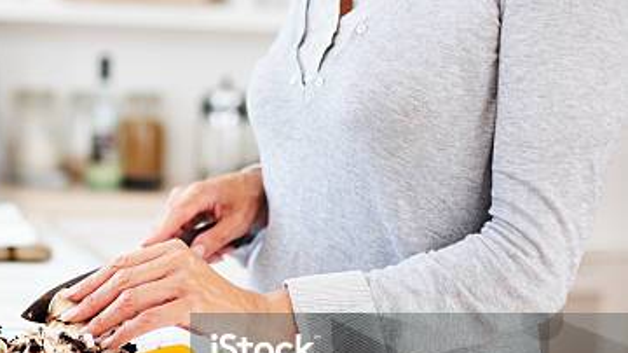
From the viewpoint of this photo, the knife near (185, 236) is one hundred ninety-two centimetres away.
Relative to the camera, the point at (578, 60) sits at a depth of one hundred fifty-seven centimetres.
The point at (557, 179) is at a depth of one hundred fifty-nine centimetres.
